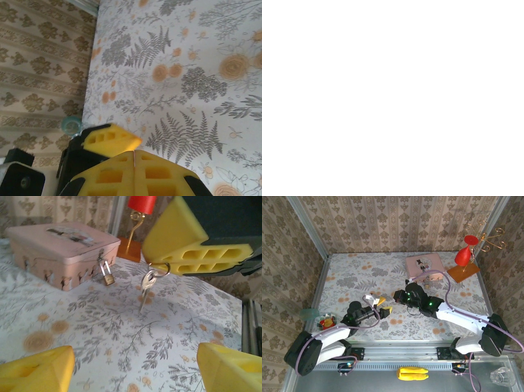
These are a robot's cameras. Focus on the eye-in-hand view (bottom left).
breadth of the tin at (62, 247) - 27.2 cm.
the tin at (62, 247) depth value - 34.7 cm.
